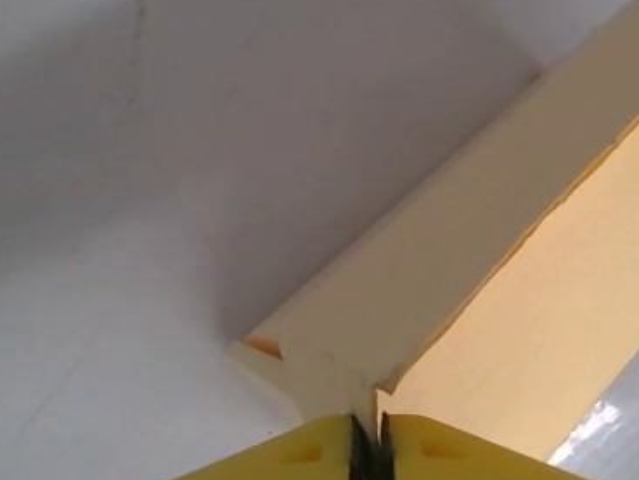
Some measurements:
camera to the surface at (213,276) longer than camera to the box at pixel (622,231)?
Yes
what is distance of the surface at (277,253) to the camera
Answer in mm. A rough figure will do.
228mm
Who is nearer to the camera, the surface at (151,246) or the surface at (565,25)?
The surface at (151,246)
Please determine how far apart the surface at (565,25) and the box at pixel (622,231) are. Answer in mm. A rough figure will do.
152mm
